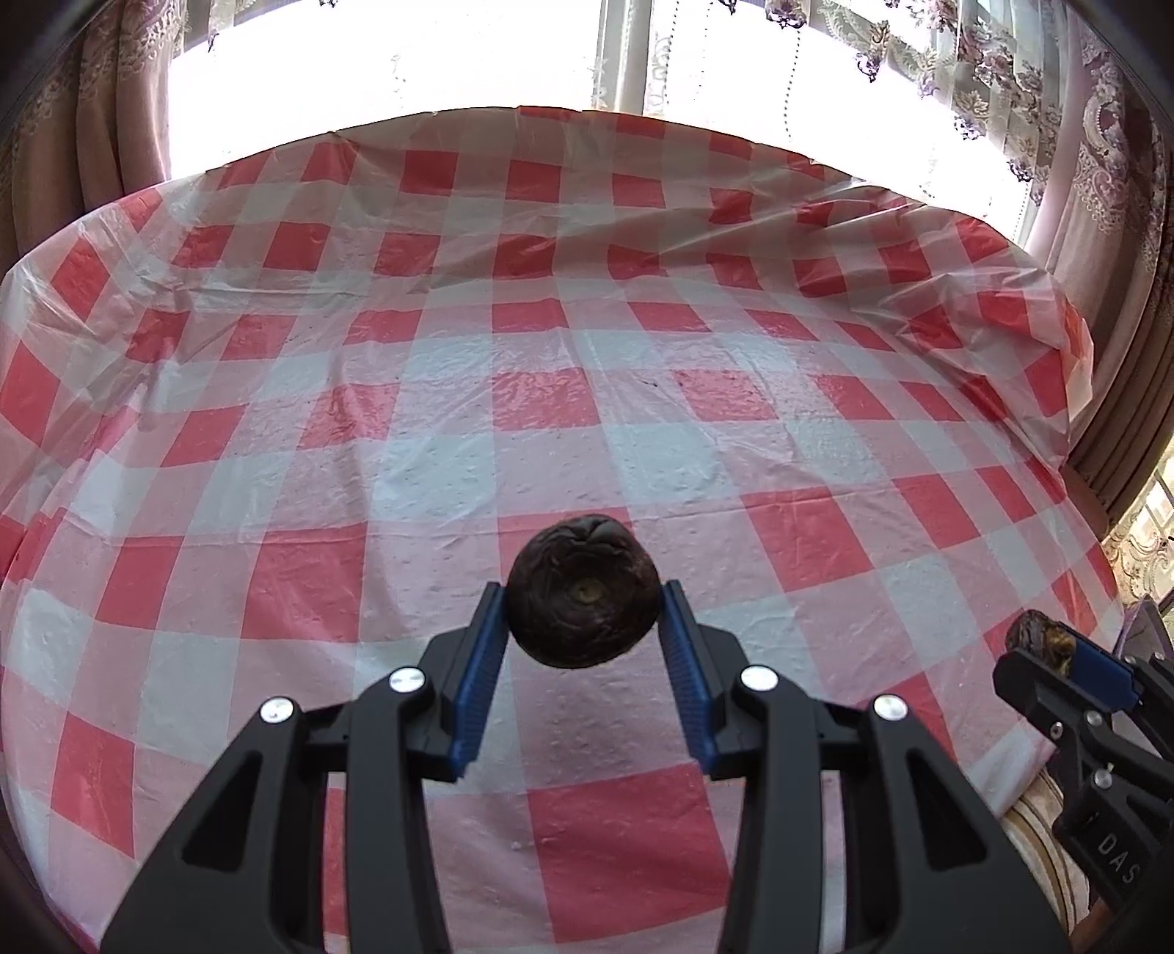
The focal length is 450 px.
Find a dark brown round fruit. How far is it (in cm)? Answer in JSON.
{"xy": [585, 588], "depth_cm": 11.0}
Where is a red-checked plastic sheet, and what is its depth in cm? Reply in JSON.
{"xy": [303, 385], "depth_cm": 24.8}
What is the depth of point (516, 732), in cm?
12.8
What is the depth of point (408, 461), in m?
0.21
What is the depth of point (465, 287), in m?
0.36
